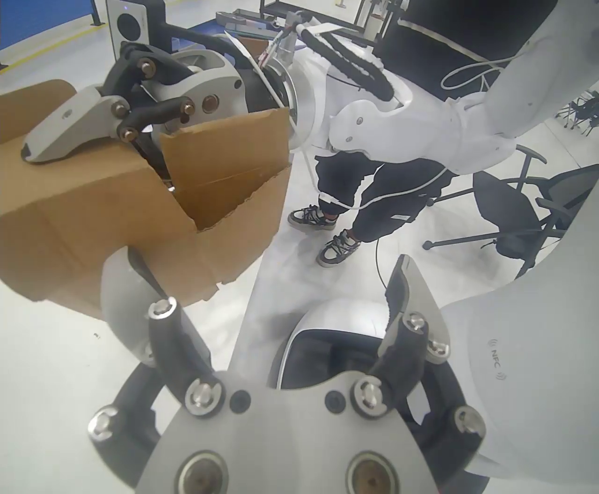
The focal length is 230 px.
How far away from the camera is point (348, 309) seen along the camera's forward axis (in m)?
0.802

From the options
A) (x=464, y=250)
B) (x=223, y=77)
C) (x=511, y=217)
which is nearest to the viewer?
(x=223, y=77)

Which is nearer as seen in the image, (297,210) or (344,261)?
(344,261)

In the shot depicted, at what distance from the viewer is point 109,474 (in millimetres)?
250

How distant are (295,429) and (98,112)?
15.1 centimetres

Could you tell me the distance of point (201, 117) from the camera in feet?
0.431

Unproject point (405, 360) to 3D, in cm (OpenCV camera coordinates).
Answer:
(3.5, 3.5, 6.7)

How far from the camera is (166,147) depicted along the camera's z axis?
112mm

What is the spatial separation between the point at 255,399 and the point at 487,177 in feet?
5.940

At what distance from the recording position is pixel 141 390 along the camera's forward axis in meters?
0.073

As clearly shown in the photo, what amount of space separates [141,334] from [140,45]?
0.451 ft

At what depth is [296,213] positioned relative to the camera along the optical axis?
1.403 meters

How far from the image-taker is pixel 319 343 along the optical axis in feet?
2.589

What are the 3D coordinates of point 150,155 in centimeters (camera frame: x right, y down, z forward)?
(-9.1, -6.0, 14.2)

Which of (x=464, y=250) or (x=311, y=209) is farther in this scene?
(x=464, y=250)

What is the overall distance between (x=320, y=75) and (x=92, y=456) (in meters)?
0.502

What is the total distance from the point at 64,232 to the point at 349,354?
0.847 meters

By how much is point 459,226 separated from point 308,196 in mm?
1188

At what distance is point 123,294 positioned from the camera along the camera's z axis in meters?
0.079

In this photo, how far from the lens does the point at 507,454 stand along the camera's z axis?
19.8cm

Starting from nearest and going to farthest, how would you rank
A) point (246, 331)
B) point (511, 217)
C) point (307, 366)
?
1. point (307, 366)
2. point (246, 331)
3. point (511, 217)

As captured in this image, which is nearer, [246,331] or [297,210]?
[246,331]

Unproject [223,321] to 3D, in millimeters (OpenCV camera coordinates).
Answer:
(-115, 128, 381)
